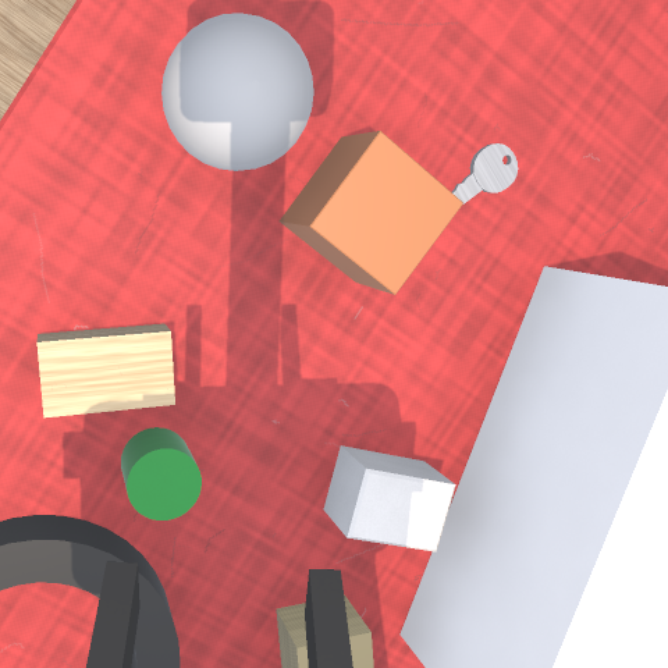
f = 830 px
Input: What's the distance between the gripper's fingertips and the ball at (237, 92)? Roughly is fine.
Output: Around 0.18 m.
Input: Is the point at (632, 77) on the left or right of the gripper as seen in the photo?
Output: Right.
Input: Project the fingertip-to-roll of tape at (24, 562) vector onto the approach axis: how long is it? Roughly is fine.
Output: Around 0.13 m.
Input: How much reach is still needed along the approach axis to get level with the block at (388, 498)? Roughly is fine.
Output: Around 0.16 m.
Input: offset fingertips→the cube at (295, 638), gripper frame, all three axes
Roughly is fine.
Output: Right by 0.03 m, then down by 0.18 m, then forward by 0.13 m.
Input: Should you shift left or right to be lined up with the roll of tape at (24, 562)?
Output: Left.
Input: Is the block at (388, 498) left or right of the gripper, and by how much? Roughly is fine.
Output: Right by 0.06 m.
